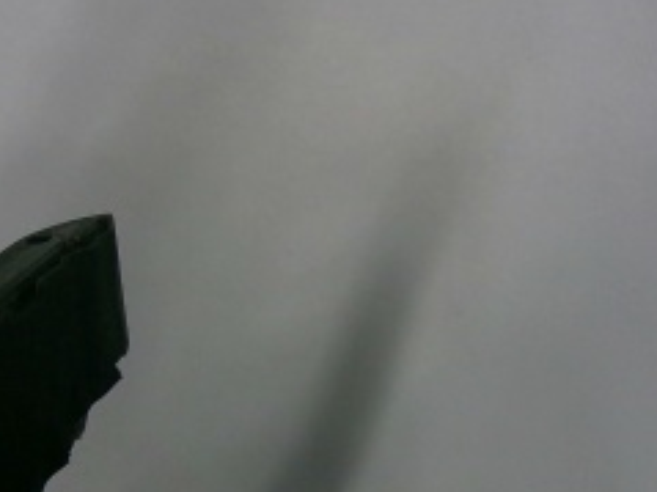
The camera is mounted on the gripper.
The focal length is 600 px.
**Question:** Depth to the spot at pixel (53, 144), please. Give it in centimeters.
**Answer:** Approximately 18.7 cm.

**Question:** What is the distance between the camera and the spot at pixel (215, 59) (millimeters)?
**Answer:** Estimated at 191 mm.

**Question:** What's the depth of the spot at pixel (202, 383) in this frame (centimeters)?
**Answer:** Looks like 18.4 cm.

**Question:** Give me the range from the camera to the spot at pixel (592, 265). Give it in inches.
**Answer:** I'd estimate 7.6 in.

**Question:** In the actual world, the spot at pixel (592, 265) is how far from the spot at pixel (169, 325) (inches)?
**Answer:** Straight line: 5.4 in.

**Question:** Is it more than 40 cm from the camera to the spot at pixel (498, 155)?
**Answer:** nope

